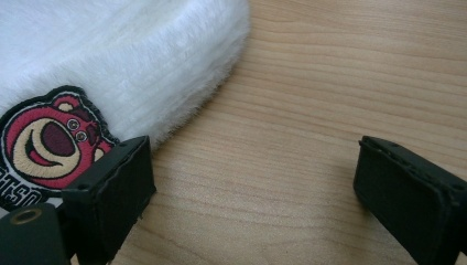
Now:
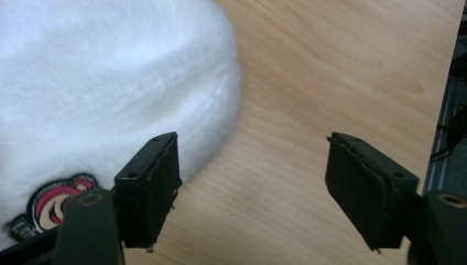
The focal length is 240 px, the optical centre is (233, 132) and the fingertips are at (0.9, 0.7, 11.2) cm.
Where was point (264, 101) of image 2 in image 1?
[277, 16]
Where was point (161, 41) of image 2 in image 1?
out of view
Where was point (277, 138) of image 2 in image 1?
[304, 45]
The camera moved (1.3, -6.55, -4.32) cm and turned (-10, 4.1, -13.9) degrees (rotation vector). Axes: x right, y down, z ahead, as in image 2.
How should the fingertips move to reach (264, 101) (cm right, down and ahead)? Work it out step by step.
Match in image 1: (277, 16)
Lens distortion: small
With the camera's turn undone = (277, 16) rotated by (10, -4.1, 13.9) degrees = (297, -24)
Shift in y = -24 − 101 = -125 px
Pixels from centre = -24 − 132 = -156 px
Depth = (focal length × move down − pixels from centre × move ahead) ÷ shift = (240 × (-6.55) − (-156) × (-4.32)) ÷ (-125) = (-1572 − 673.92) ÷ (-125) = -2245.92 ÷ (-125) = 18.0 cm
Right of the camera = (x − centre x) × depth ÷ focal length = (264 − 233) × 18.0 ÷ 240 = 2.3 cm
Down from the camera = (y − centre y) × depth ÷ focal length = (101 − 132) × 18.0 ÷ 240 = -2.3 cm
From the fingertips = (right, down, depth) − fingertips = (2.3, -2.3, 18.0) − (0.9, 0.7, 11.2) = (1.4, -3.0, 6.8) cm
Is that point where the fingertips would close? no
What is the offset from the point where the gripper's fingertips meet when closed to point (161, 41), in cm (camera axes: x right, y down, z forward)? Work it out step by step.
Match in image 1: out of view, so can't triangulate
Depth ≈ 15.9 cm
Right of the camera = (x − centre x) × depth ÷ focal length = (161 − 233) × 15.9 ÷ 240 = -4.8 cm
Down from the camera = (y − centre y) × depth ÷ focal length = (41 − 132) × 15.9 ÷ 240 = -6.0 cm
From the fingertips = (right, down, depth) − fingertips = (-4.8, -6.0, 15.9) − (0.9, 0.7, 11.2) = (-5.7, -6.7, 4.7) cm
Is that point where the fingertips would close? no
